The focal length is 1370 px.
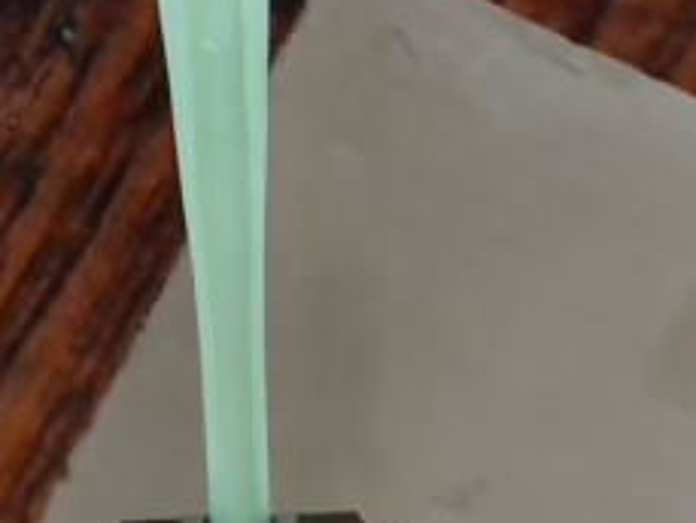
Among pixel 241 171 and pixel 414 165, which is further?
pixel 414 165

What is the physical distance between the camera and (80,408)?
310 mm

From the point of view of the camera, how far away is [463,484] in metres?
0.31

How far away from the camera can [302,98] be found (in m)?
0.31

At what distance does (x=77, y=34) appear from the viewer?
30.8 cm

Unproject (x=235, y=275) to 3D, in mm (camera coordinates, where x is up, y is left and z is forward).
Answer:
(-2, 13, 154)

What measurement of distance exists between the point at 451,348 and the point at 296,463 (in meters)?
0.04

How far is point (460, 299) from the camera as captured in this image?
0.31 metres

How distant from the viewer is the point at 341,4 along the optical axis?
0.31 m

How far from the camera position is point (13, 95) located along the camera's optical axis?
308 mm

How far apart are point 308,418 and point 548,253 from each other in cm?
6.5

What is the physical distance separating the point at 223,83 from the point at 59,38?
0.560 feet

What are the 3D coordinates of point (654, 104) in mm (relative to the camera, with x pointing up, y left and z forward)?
(35, -68, 310)

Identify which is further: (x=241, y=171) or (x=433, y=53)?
(x=433, y=53)

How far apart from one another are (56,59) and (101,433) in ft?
0.28

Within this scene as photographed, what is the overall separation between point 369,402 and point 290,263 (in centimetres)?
3.6

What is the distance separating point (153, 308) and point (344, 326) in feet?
0.14

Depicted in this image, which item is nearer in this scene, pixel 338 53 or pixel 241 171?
pixel 241 171

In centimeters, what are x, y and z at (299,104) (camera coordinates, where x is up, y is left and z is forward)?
(3.5, 1.1, 30.7)

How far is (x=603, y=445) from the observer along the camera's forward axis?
311 mm

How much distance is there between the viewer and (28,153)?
30.9cm
